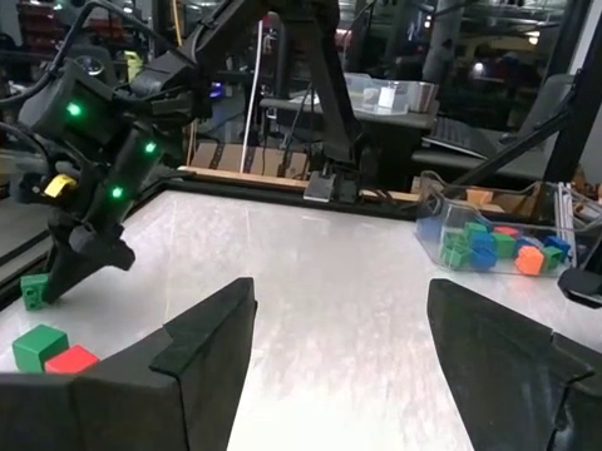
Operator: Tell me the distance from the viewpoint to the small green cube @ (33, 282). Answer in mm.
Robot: ~428 mm
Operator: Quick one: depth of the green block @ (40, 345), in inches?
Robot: ~13.7 in
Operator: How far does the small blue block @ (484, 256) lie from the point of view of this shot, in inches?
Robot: ~23.5 in
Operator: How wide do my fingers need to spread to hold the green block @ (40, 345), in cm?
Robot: ~4.5 cm
